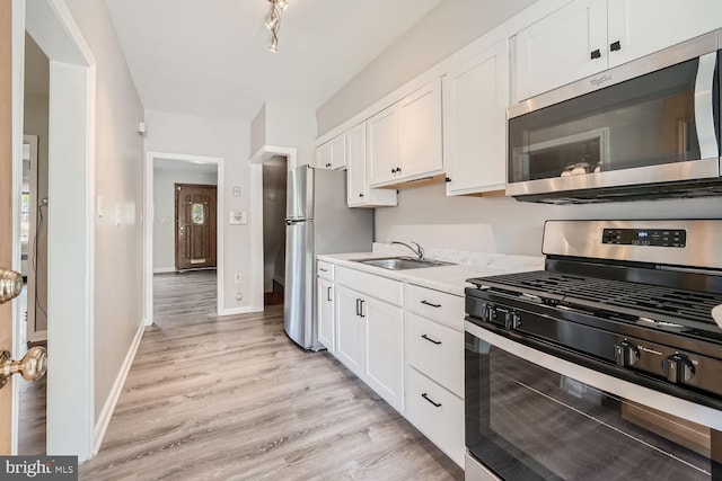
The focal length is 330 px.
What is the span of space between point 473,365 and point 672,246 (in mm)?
835

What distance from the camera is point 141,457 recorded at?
63.3 inches

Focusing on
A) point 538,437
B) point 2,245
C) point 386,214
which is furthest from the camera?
point 386,214

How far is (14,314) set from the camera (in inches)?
27.7

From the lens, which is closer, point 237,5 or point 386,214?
point 237,5

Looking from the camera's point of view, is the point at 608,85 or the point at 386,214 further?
the point at 386,214

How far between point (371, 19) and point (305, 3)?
0.47 meters

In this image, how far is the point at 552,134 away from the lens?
1.34m

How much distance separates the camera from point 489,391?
4.12 ft

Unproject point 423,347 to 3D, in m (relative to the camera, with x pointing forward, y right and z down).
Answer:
(1.67, 0.32, 0.54)

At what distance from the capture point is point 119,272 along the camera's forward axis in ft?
7.79

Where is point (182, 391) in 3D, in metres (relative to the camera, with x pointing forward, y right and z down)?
(2.26, -1.23, 1.04)

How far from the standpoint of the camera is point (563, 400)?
1001 millimetres

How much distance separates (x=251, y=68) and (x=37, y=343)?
10.8 ft

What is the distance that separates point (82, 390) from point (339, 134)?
2.64 m

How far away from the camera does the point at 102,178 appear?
1872 mm

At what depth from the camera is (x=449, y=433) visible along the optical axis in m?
1.50

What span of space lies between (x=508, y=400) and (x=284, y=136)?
3.39 meters

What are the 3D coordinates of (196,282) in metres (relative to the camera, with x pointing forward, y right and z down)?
(6.42, -3.20, 0.81)

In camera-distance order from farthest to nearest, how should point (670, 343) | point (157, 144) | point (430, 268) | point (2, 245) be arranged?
point (157, 144)
point (430, 268)
point (670, 343)
point (2, 245)

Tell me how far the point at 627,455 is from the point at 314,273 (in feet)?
7.92

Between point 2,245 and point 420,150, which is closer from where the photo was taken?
point 2,245

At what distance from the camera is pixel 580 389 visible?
95cm
